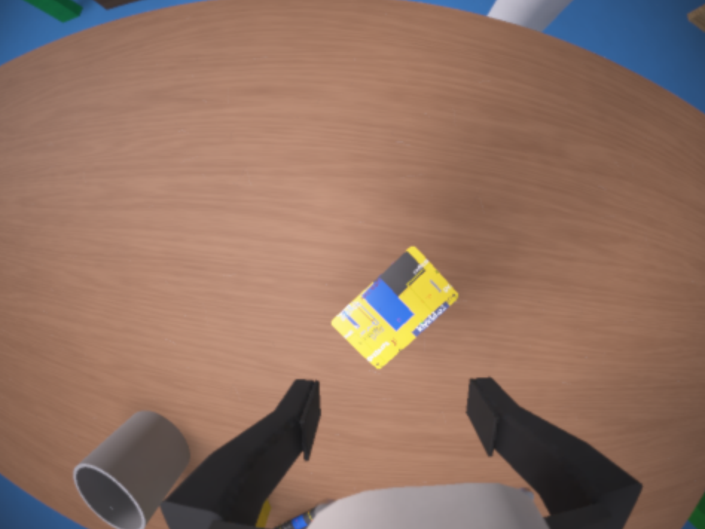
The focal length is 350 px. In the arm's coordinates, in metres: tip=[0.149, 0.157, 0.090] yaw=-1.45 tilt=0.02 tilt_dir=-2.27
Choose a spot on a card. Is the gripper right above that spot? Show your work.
Card: at (394, 308)
Going straight down, the gripper lands at: (382, 320)
Gap right in the image ≈ 0.009 m
Gap up in the image ≈ 0.009 m
Image right, in the arm's axes = (cos(yaw), sin(yaw)) = (cos(-1.45), sin(-1.45)) = (0.121, -0.993)
Image up, in the arm's axes = (-sin(yaw), cos(yaw)) = (0.993, 0.121)
Move = gap right × image right + gap up × image up = 0.009 × (0.121, -0.993) + 0.009 × (0.993, 0.121) = (0.010, -0.008) m
Target = tip + move = (0.149, 0.157) + (0.010, -0.008) = (0.159, 0.149) m
Distance to move = √(0.010² + (-0.008)²) = 0.013 m
Lined up (within 0.02 m)? 0.013 < 0.02, so yes
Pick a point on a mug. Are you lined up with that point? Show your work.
Mug: at (136, 467)
Going straight down, the gripper lands at: (382, 320)
Gap right in the image ≈ -0.197 m
Gap up in the image ≈ -0.109 m
Image right, in the arm's axes = (cos(yaw), sin(yaw)) = (cos(-1.45), sin(-1.45)) = (0.121, -0.993)
Image up, in the arm's axes = (-sin(yaw), cos(yaw)) = (0.993, 0.121)
Move = gap right × image right + gap up × image up = -0.197 × (0.121, -0.993) + (-0.109) × (0.993, 0.121) = (-0.132, 0.182) m
Target = tip + move = (0.149, 0.157) + (-0.132, 0.182) = (0.017, 0.339) m
Distance to move = √((-0.132)² + 0.182²) = 0.225 m
Lined up (within 0.02 m)? 0.225 ≥ 0.02, so no
